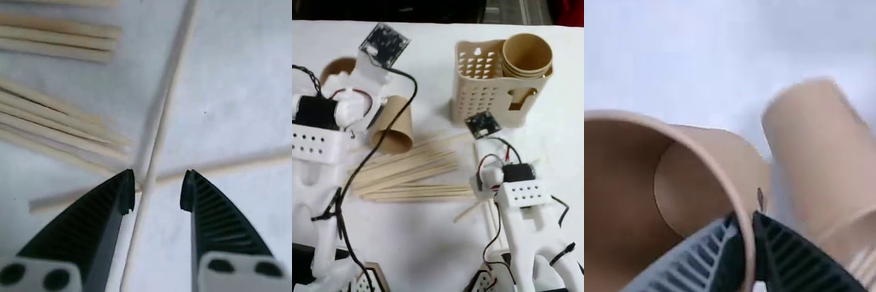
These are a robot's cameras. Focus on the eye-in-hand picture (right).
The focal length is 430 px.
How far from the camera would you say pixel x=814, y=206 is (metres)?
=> 0.222 metres
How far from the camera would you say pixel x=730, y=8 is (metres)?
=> 0.332 metres
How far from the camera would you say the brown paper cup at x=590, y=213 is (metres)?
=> 0.176 metres
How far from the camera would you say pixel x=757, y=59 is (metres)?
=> 0.317 metres
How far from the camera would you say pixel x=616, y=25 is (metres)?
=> 0.368 metres
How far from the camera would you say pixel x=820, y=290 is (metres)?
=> 0.095 metres
